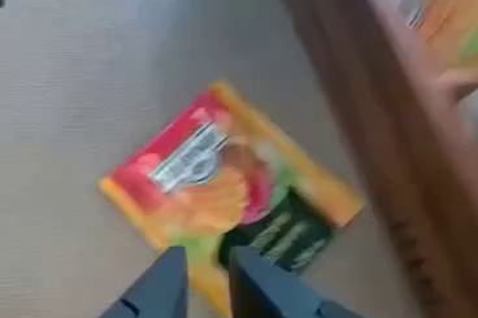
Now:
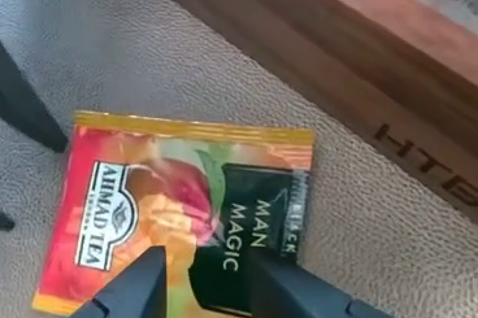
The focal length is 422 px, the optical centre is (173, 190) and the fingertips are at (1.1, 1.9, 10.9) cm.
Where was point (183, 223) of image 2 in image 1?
[241, 202]
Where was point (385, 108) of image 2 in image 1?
[414, 209]
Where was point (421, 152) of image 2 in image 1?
[419, 252]
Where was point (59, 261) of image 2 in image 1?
[139, 166]
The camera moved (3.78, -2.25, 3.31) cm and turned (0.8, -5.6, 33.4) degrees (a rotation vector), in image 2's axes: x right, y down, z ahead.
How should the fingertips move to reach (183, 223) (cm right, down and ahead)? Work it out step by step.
In image 1: (241, 202)
Lens distortion: small
Corrected for the turn = (241, 202) rotated by (-0.8, 5.6, -33.4) degrees = (279, 156)
Disparity in x = 279 - 183 = 96 px
Pixels from centre = 279 - 173 = 106 px
Depth = (focal length * move right - pixels from centre * move ahead) / disparity = (422 * 3.78 - 106 * 3.31) / 96 = (1595.16 - 350.86) / 96 = 1244.3 / 96 = 13.0 cm
Right of the camera = (x - centre x) * depth / focal length = (183 - 173) * 13.0 / 422 = 0.3 cm
Down from the camera = (y - centre y) * depth / focal length = (223 - 190) * 13.0 / 422 = 1.0 cm
Offset = (right, down, depth) - fingertips = (0.3, 1.0, 13.0) - (1.1, 1.9, 10.9) = (-0.8, -0.9, 2.1) cm
Would closing now pinch that exact spot? no
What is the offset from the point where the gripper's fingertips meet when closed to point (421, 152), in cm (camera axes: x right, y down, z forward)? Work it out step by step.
In image 1: (419, 252)
Lens distortion: small
Corrected for the turn = (419, 252) rotated by (-0.8, 5.6, -33.4) degrees = (470, 94)
Disparity in y = 94 - 152 = -58 px
Pixels from centre = 94 - 190 = -96 px
Depth = (focal length * move down - pixels from centre * move ahead) / disparity = (422 * (-2.25) - (-96) * 3.31) / (-58) = (-949.5 - (-317.76)) / (-58) = -631.74 / (-58) = 10.9 cm
Right of the camera = (x - centre x) * depth / focal length = (421 - 173) * 10.9 / 422 = 6.4 cm
Down from the camera = (y - centre y) * depth / focal length = (152 - 190) * 10.9 / 422 = -1.0 cm
Offset = (right, down, depth) - fingertips = (6.4, -1.0, 10.9) - (1.1, 1.9, 10.9) = (5.3, -2.9, 0.0) cm
Would closing now pinch that exact spot? no
